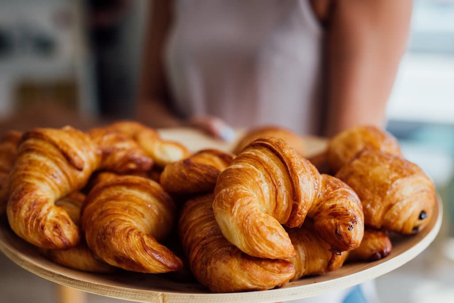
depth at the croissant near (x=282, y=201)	55.5 centimeters
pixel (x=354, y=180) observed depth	62.8 centimeters
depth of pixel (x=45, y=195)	60.1 centimeters
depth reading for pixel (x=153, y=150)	68.2 centimeters
